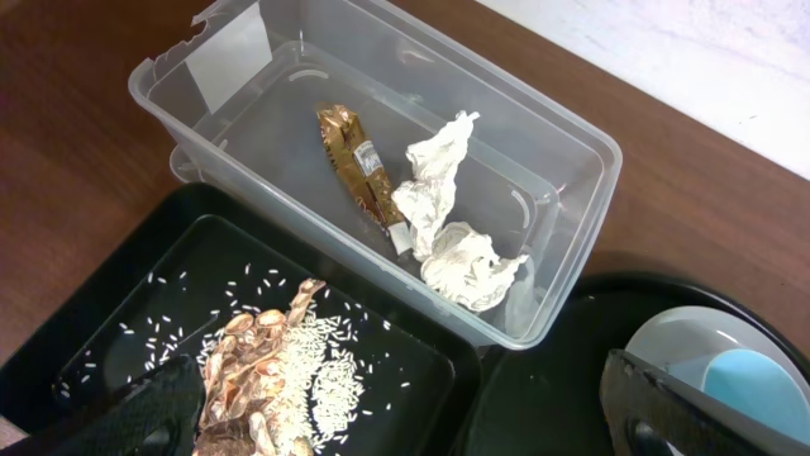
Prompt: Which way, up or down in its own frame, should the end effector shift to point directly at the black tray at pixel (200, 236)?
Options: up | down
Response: down

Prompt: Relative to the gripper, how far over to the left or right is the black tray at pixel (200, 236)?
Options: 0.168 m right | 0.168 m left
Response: 0.168 m left

